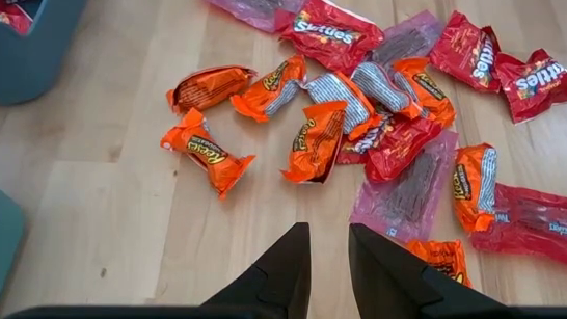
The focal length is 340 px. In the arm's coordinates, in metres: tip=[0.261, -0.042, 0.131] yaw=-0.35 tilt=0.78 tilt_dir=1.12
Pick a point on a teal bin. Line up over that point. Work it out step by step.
Teal bin: pixel (16, 60)
Where the gripper would land: (298, 289)
Error right in the picture ≈ -0.205 m
Error up in the picture ≈ 0.144 m
Picture right, in the arm's axes = (cos(yaw), sin(yaw)) = (cos(-0.35), sin(-0.35)) = (0.939, -0.343)
Picture up, in the arm's axes = (-sin(yaw), cos(yaw)) = (0.343, 0.939)
Move = error right × picture right + error up × picture up = -0.205 × (0.939, -0.343) + 0.144 × (0.343, 0.939) = (-0.143, 0.206) m
New position = tip + move = (0.261, -0.042) + (-0.143, 0.206) = (0.118, 0.164) m
Length of the move = √((-0.143)² + 0.206²) = 0.251 m
Lined up before the move (within 0.02 m)? 0.251 ≥ 0.02, so no
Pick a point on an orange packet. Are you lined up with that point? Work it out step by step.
Orange packet: pixel (187, 139)
Where the gripper would land: (298, 289)
Error right in the picture ≈ -0.086 m
Error up in the picture ≈ 0.103 m
Picture right, in the arm's axes = (cos(yaw), sin(yaw)) = (cos(-0.35), sin(-0.35)) = (0.939, -0.343)
Picture up, in the arm's axes = (-sin(yaw), cos(yaw)) = (0.343, 0.939)
Move = error right × picture right + error up × picture up = -0.086 × (0.939, -0.343) + 0.103 × (0.343, 0.939) = (-0.045, 0.126) m
New position = tip + move = (0.261, -0.042) + (-0.045, 0.126) = (0.216, 0.084) m
Length of the move = √((-0.045)² + 0.126²) = 0.134 m
Lined up (within 0.02 m)? 0.134 ≥ 0.02, so no
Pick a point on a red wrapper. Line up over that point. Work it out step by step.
Red wrapper: pixel (537, 83)
Where the gripper would land: (298, 289)
Error right in the picture ≈ 0.216 m
Error up in the picture ≈ 0.180 m
Picture right, in the arm's axes = (cos(yaw), sin(yaw)) = (cos(-0.35), sin(-0.35)) = (0.939, -0.343)
Picture up, in the arm's axes = (-sin(yaw), cos(yaw)) = (0.343, 0.939)
Move = error right × picture right + error up × picture up = 0.216 × (0.939, -0.343) + 0.180 × (0.343, 0.939) = (0.265, 0.095) m
New position = tip + move = (0.261, -0.042) + (0.265, 0.095) = (0.526, 0.053) m
Length of the move = √(0.265² + 0.095²) = 0.282 m
Lined up before the move (within 0.02 m)? 0.282 ≥ 0.02, so no
